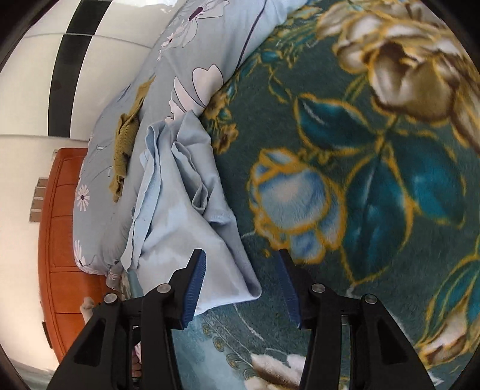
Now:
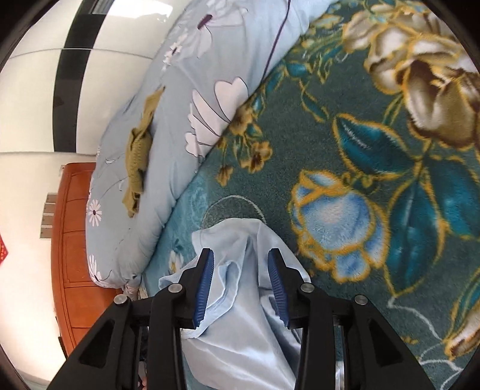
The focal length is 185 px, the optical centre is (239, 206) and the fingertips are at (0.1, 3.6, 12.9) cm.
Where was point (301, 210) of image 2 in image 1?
[258, 188]
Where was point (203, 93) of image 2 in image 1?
[182, 80]
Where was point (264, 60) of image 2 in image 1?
[239, 48]
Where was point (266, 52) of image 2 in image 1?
[242, 41]
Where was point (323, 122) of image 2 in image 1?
[286, 103]
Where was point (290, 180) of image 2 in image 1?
[251, 159]
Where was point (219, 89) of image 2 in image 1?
[196, 76]
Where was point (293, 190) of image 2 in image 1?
[252, 168]
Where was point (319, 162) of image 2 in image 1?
[279, 140]
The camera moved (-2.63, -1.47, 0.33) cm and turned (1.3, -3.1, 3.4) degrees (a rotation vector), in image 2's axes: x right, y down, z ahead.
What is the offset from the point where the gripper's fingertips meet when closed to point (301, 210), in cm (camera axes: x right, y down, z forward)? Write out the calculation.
Same point in image 1: (258, 188)
Lens distortion: small
Corrected for the turn = (258, 188) rotated by (-1.3, 3.1, -3.4) degrees = (267, 191)
Parallax in x = 267 - 301 = -34 px
Pixels from centre = 267 - 239 = 28 px
Depth = (focal length * move right - pixels from centre * move ahead) / parallax = (185 * (-2.63) - 28 * 0.33) / (-34) = (-486.55 - 9.24) / (-34) = -495.79 / (-34) = 14.6 cm
Right of the camera: about 5.1 cm
Down from the camera: about 0.3 cm
Offset = (right, down, depth) - fingertips = (5.1, 0.3, 14.6) - (0.1, 3.6, 12.9) = (5.0, -3.3, 1.7) cm
Would closing now pinch that exact spot? no
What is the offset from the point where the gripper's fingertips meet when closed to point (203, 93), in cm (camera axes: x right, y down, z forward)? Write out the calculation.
Same point in image 1: (182, 80)
Lens distortion: too large to triangulate
Estimated depth: about 17.8 cm
Right of the camera: about -4.1 cm
Down from the camera: about -12.8 cm
Offset = (right, down, depth) - fingertips = (-4.1, -12.8, 17.8) - (0.1, 3.6, 12.9) = (-4.2, -16.4, 4.9) cm
Would closing now pinch that exact spot? no
